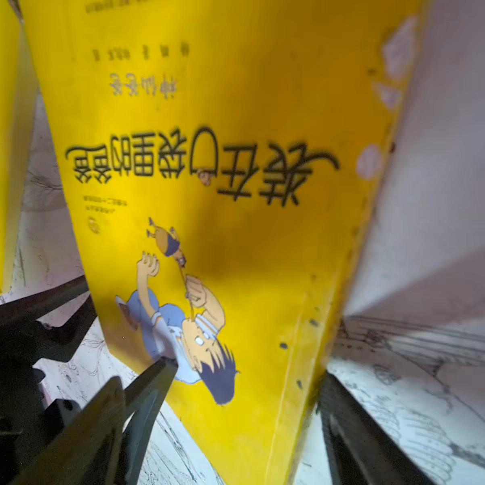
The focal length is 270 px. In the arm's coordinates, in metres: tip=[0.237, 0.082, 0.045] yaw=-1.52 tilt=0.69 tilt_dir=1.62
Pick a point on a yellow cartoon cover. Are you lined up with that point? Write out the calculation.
Yellow cartoon cover: pixel (222, 110)
Going straight down, the gripper lands at: (239, 363)
Error right in the image: about -0.011 m
Error up in the image: about 0.083 m
Image right, in the arm's axes = (cos(yaw), sin(yaw)) = (cos(-1.52), sin(-1.52)) = (0.051, -0.999)
Image up, in the arm's axes = (-sin(yaw), cos(yaw)) = (0.999, 0.051)
Move = error right * image right + error up * image up = -0.011 * (0.051, -0.999) + 0.083 * (0.999, 0.051) = (0.082, 0.015) m
Goal = tip + move = (0.237, 0.082) + (0.082, 0.015) = (0.319, 0.097) m
Distance to move = sqrt(0.082^2 + 0.015^2) = 0.083 m
Lined up (within 0.02 m)? 0.083 >= 0.02, so no
